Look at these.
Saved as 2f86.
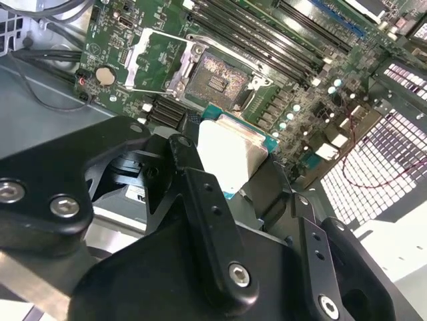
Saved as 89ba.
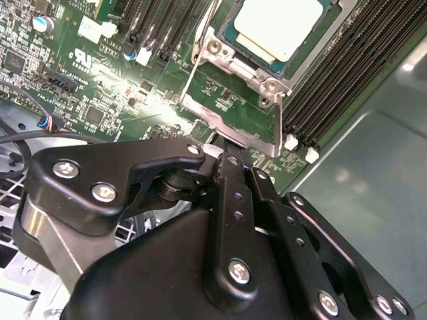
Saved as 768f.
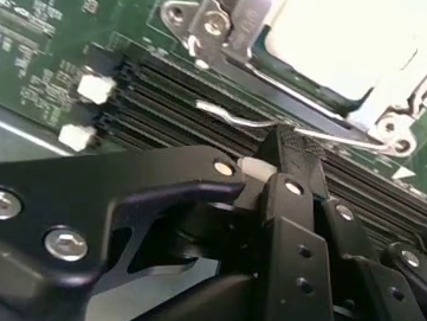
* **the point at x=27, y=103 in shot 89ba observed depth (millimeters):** 187
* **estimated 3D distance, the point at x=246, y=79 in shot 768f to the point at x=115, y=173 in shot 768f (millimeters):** 82
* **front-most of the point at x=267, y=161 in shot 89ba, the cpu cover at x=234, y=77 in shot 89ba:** cpu cover at x=234, y=77 in shot 89ba
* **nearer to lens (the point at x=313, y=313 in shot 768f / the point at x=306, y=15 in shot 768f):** point at x=313, y=313 in shot 768f
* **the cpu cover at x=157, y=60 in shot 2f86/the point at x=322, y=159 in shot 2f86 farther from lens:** point at x=322, y=159 in shot 2f86
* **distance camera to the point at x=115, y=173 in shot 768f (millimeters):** 92
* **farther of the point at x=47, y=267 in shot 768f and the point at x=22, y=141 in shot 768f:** point at x=22, y=141 in shot 768f
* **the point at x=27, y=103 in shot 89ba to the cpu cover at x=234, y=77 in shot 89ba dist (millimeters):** 149
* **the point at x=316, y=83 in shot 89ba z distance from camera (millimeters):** 184
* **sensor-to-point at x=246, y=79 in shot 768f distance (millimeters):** 162
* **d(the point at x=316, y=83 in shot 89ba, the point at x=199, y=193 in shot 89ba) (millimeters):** 123
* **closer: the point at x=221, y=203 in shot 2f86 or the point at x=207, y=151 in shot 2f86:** point at x=221, y=203 in shot 2f86
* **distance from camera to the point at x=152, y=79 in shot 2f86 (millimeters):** 295
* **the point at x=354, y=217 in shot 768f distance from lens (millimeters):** 120
